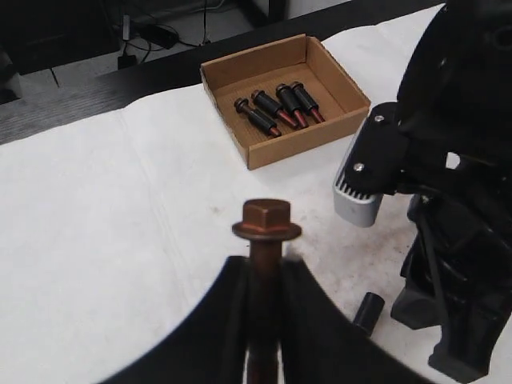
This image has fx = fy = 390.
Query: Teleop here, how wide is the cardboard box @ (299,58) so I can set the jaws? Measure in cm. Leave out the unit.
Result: 16.1
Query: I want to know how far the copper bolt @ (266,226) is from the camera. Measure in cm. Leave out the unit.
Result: 10.7
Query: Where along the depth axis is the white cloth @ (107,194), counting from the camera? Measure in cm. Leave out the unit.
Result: 42.8
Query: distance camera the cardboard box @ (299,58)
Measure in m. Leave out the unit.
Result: 0.546
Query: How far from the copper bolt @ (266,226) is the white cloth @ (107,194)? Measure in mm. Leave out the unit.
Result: 360
